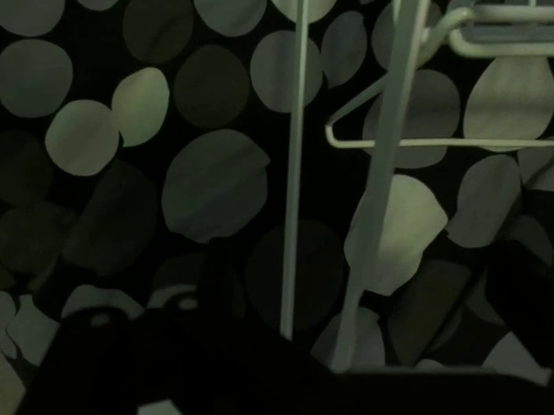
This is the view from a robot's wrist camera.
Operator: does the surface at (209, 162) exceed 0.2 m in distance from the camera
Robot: yes
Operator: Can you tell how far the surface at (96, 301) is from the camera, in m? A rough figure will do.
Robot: 0.37 m
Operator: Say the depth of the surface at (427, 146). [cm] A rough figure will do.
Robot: 39 cm
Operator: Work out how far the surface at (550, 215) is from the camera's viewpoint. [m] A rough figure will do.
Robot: 0.38 m
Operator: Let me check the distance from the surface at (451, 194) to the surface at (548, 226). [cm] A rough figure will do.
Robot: 7 cm
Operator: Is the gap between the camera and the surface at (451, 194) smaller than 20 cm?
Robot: no
